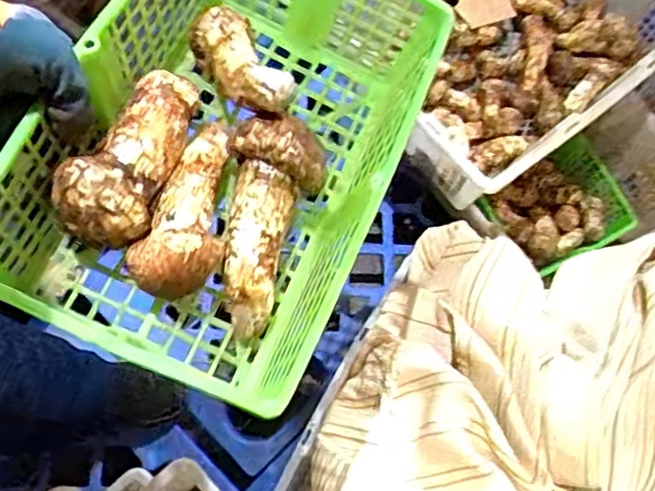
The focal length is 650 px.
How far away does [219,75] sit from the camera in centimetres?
49.0

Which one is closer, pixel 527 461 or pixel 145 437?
pixel 527 461

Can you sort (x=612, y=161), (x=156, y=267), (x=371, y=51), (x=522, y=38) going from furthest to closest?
(x=612, y=161), (x=522, y=38), (x=371, y=51), (x=156, y=267)

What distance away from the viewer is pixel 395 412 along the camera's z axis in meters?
0.842

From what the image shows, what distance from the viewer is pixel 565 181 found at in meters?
1.122

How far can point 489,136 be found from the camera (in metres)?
1.006

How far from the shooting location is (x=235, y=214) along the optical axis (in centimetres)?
46.1

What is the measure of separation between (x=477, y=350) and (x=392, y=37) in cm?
44.1

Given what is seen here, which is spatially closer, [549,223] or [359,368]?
[359,368]

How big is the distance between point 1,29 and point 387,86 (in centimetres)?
32.7

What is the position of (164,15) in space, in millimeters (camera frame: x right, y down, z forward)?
(-126, -177, 505)

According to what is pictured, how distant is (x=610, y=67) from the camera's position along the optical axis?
1.005m

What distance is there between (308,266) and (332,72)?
7.44 inches

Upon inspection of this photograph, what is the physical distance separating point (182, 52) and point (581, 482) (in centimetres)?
65.8

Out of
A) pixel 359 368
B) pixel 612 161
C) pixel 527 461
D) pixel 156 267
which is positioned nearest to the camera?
pixel 156 267

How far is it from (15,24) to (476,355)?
2.121 feet

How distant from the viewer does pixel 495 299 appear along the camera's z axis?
0.896 meters

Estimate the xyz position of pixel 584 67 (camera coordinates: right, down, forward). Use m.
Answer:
(0.405, -0.281, 1.031)

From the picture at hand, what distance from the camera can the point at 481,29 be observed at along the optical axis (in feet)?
3.370

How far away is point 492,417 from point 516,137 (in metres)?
0.437

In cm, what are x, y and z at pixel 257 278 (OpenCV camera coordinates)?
(-4.8, 2.3, 45.1)

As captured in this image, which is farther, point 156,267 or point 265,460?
point 265,460

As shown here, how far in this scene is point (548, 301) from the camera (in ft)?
3.079
